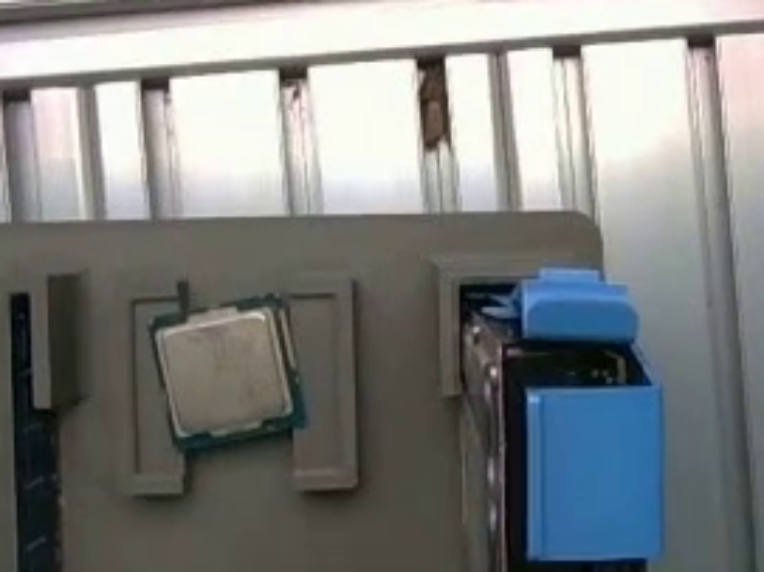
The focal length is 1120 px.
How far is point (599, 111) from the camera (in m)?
0.328
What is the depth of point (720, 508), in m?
0.330
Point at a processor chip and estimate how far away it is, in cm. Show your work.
Location: (221, 359)
Opposite edges: (216, 309), (242, 439)
Span in pixels = sqrt((242 - 216)**2 + (439 - 309)**2) = 133 px
Real span ~ 3.6 cm
Distance = focal length * real span / span in pixels = 1120 * 3.6 / 133 = 30.3 cm
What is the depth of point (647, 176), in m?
0.329
